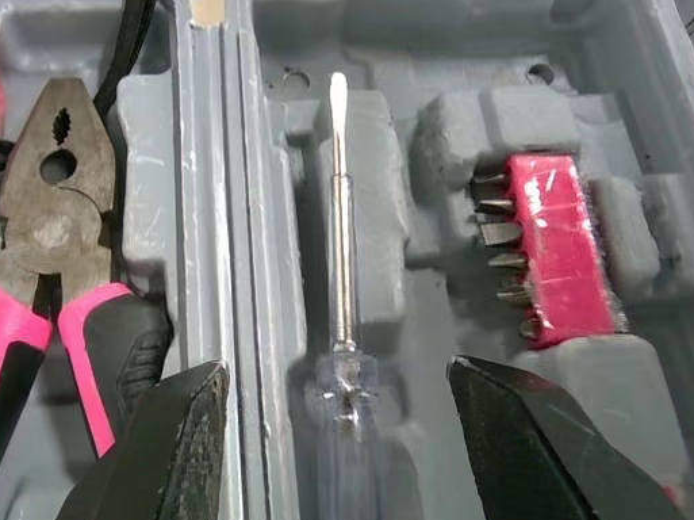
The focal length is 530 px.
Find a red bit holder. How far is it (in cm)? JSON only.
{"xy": [562, 289], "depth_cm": 11.8}
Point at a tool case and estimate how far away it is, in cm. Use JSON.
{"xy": [260, 76], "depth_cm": 13.4}
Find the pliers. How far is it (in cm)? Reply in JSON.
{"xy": [56, 202], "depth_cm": 12.1}
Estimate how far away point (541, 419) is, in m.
0.07
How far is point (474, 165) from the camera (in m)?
0.13
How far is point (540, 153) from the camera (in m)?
0.13
